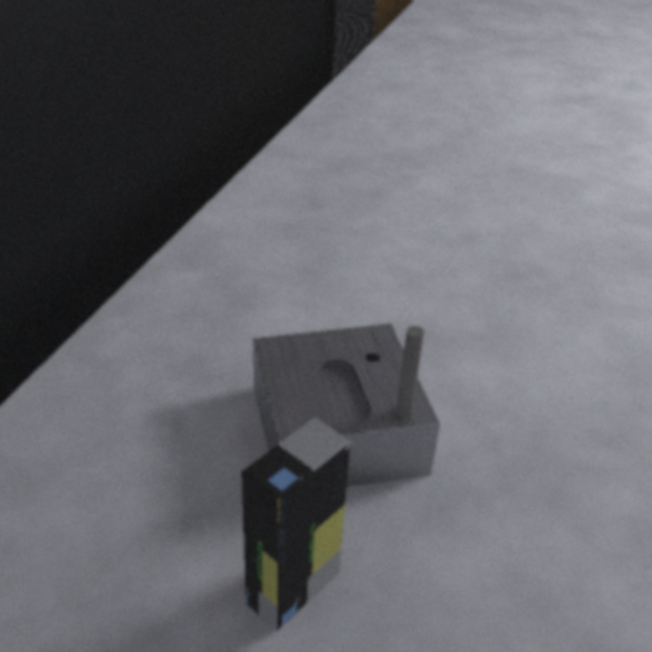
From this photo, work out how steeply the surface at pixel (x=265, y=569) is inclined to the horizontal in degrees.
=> 90
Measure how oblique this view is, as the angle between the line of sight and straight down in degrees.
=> 53
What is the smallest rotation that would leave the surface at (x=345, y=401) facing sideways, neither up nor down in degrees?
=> 90
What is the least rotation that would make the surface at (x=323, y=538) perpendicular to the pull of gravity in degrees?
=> 90
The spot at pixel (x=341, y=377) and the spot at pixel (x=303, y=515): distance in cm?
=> 14.1
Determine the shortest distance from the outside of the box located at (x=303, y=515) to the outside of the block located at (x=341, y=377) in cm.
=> 3.8
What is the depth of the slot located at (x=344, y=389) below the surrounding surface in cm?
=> 0.6
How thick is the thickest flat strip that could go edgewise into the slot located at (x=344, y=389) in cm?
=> 2.2
